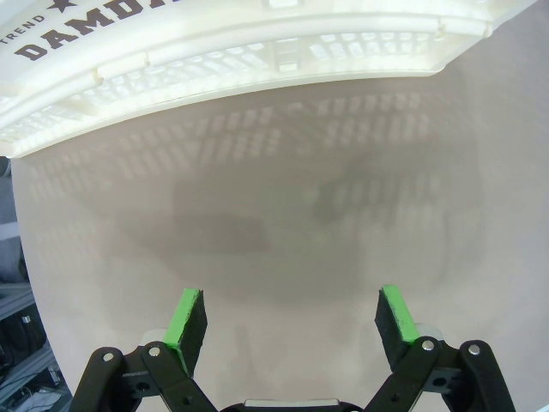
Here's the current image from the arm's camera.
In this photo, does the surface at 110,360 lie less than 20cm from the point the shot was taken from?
yes
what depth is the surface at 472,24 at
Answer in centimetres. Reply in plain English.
In camera coordinates, the surface at 472,24 has a depth of 10.2cm.
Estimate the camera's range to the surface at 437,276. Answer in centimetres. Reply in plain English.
The surface at 437,276 is at a depth of 20.8cm.
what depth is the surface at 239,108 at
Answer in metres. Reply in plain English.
In camera coordinates, the surface at 239,108 has a depth of 0.205m.
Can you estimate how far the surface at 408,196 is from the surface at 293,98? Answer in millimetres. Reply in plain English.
As the crow flies, the surface at 293,98 to the surface at 408,196 is 104mm.
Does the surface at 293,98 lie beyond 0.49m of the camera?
no
